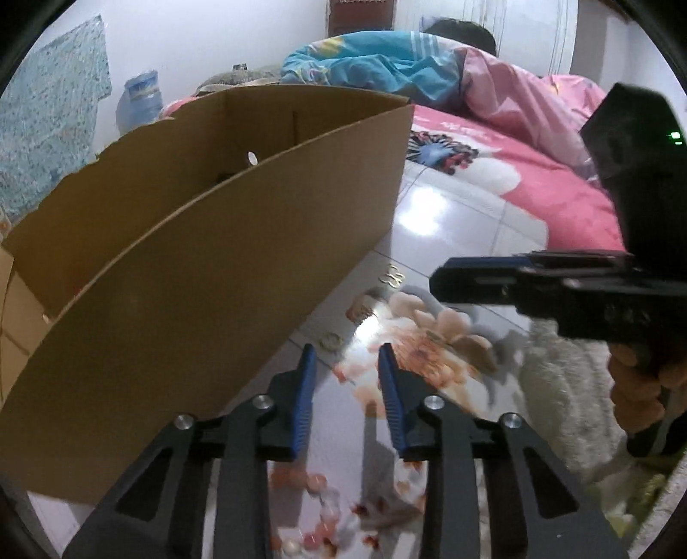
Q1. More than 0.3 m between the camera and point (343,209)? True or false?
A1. false

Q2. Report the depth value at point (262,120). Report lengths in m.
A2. 0.218

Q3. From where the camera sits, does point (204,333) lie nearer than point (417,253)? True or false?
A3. true

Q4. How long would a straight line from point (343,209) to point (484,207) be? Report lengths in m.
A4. 0.182

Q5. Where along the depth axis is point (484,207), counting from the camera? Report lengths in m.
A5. 0.234

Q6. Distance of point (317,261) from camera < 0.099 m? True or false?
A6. false

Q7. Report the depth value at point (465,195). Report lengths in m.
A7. 0.244

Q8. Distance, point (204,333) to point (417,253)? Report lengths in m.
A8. 0.171

